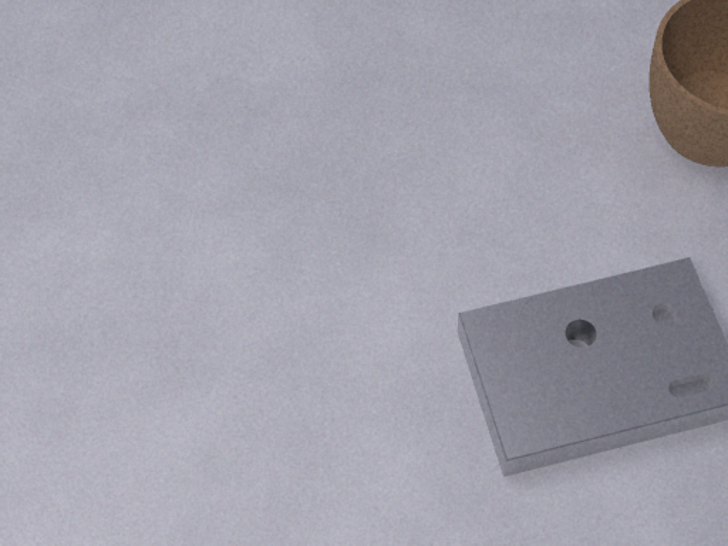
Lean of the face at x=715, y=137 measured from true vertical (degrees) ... 5°
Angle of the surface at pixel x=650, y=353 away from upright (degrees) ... 90°
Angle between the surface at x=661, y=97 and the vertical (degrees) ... 4°
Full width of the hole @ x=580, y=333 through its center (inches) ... 0.4 inches
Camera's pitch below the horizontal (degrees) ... 61°
